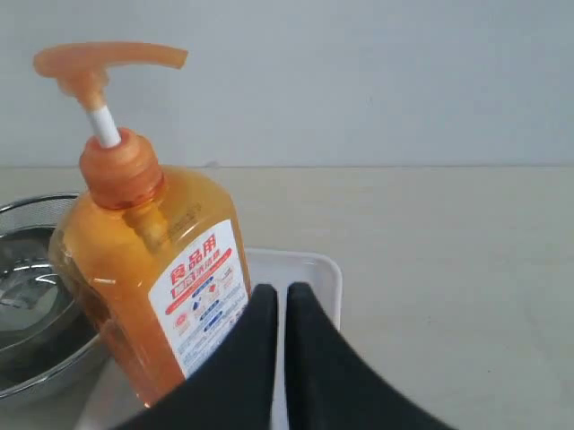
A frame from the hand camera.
Question: What's the z-distance of the surface at (513, 279) from the camera? (Unit: m) A rough figure will do.
Answer: 0.45

Question: the surface at (552, 264) or the surface at (311, 327) nearer to camera
Answer: surface at (311, 327)

Question: Report the depth value at the surface at (472, 406). (Unit: m) A rough figure will do.
Answer: 0.35

Question: Is the surface at (525, 288) farther from the camera than the surface at (246, 130)? Answer yes or no.
Answer: No

Question: Guess how far the surface at (57, 219) is from the lens. (Unit: m) A rough figure will do.
Answer: 0.45

Question: Kindly provide the distance between the surface at (472, 406) and the surface at (513, 279). (Unit: m) A rough figure will do.
Answer: 0.15

Question: How far would I have to move to get from the surface at (246, 130) to the surface at (57, 219) in a straight line? (Unit: m) A rough figure will do.
Answer: 0.25

